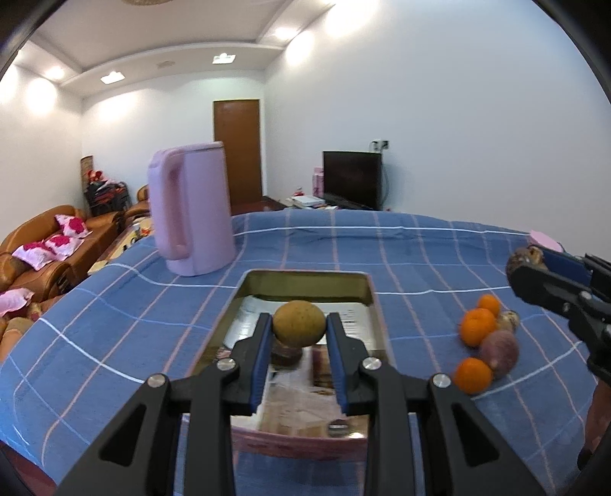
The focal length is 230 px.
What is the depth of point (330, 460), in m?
0.12
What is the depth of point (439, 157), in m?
1.16
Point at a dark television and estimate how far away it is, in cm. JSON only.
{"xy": [353, 174], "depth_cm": 177.1}
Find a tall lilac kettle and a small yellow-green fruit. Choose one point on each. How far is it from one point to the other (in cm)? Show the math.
Tall lilac kettle: at (187, 178), depth ≈ 30.2 cm
Small yellow-green fruit: at (300, 326), depth ≈ 10.7 cm
Difference across the image ≈ 22.5 cm
Depth difference = 30.2 - 10.7 = 19.5 cm
Straight-line distance = √(difference across the image² + depth difference²) = √(22.5² + 19.5²) = 29.8 cm
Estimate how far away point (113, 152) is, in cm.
273.0
